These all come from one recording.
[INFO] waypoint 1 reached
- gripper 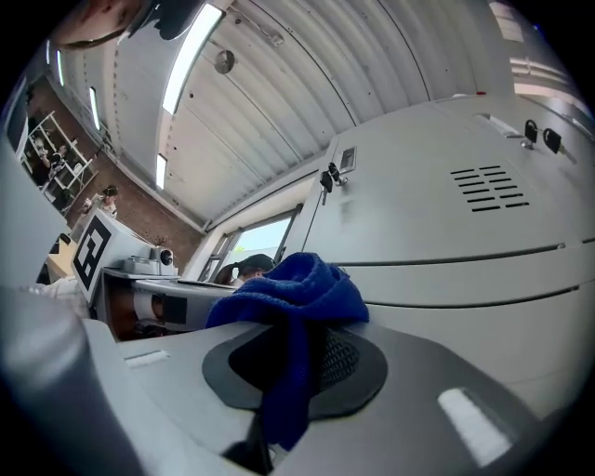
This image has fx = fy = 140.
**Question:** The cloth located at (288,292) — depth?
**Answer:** 3.4 inches

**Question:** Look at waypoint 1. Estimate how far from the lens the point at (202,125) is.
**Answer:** 55.0 inches

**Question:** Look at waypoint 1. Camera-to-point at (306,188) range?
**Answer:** 62.7 inches

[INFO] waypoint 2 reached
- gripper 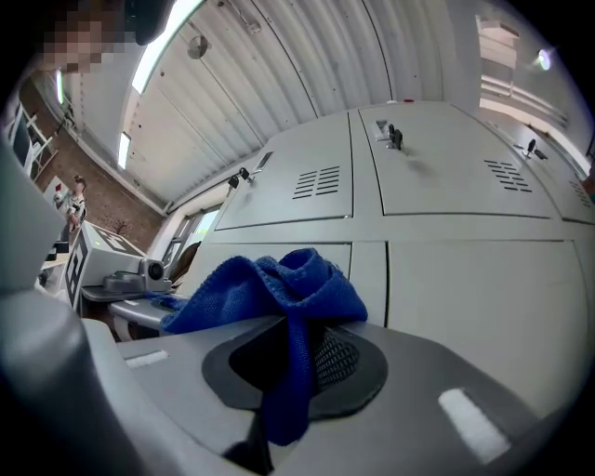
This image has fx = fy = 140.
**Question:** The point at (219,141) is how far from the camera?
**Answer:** 60.6 inches

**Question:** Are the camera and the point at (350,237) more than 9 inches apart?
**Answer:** nope

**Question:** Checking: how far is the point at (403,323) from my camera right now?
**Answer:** 2.9 inches

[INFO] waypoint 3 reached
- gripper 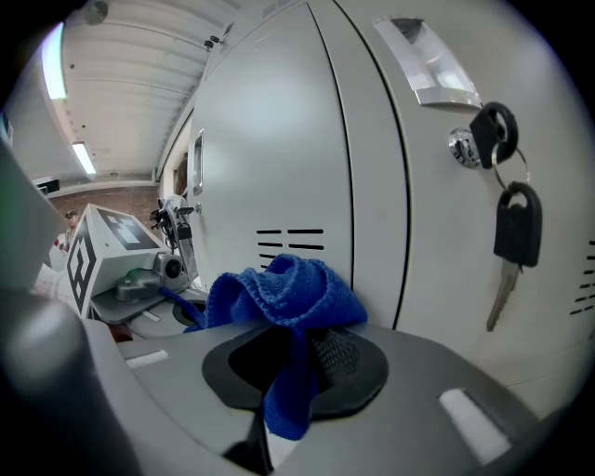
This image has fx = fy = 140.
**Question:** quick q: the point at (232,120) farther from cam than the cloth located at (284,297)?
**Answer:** yep

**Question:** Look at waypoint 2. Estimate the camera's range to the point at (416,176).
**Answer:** 4.9 inches

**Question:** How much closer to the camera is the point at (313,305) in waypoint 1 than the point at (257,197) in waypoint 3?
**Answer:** 1.4 inches

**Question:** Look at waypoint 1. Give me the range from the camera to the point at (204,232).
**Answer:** 152.6 inches

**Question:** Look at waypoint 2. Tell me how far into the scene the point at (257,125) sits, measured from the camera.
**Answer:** 52.3 inches

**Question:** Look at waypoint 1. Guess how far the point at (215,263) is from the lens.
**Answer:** 114.6 inches

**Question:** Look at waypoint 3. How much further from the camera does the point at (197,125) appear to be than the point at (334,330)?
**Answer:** 4.3 inches

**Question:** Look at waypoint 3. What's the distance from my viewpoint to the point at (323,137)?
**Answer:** 3.1 inches

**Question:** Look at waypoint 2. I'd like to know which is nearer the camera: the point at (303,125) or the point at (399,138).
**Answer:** the point at (399,138)

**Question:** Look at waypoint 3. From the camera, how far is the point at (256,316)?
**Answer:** 3.5 inches

